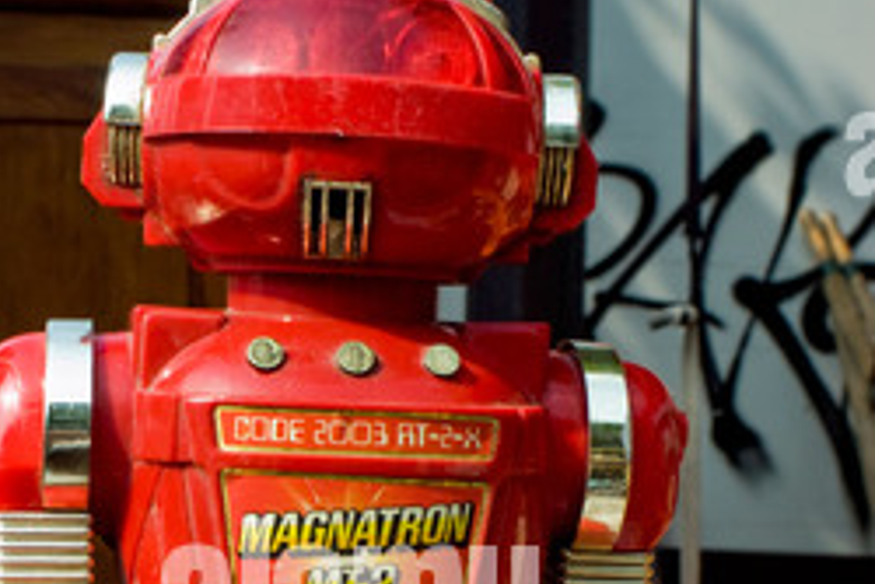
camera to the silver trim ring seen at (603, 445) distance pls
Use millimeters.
604 mm
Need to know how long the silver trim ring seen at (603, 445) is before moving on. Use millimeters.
46 mm
